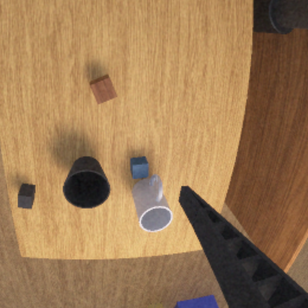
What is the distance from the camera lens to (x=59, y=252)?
0.625 meters

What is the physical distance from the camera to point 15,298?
2.058 m

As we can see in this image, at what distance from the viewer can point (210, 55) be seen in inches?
19.16

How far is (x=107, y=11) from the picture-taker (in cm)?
40.2

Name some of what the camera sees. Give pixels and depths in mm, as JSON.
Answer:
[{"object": "cup", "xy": [87, 184], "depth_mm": 530}, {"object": "block", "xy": [139, 167], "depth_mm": 519}, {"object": "mug", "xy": [149, 200], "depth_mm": 505}, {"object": "cube", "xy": [103, 89], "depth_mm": 428}]

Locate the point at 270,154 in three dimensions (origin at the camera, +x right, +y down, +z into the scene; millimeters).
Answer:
(340, 14, 714)

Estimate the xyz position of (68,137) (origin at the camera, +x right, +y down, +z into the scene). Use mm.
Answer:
(-167, -30, 489)

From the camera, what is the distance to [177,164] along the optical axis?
1.891 feet

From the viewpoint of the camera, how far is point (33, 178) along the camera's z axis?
0.511m

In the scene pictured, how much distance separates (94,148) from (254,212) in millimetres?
562

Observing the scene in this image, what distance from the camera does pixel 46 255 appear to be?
0.621 m

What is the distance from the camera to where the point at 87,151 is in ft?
1.676
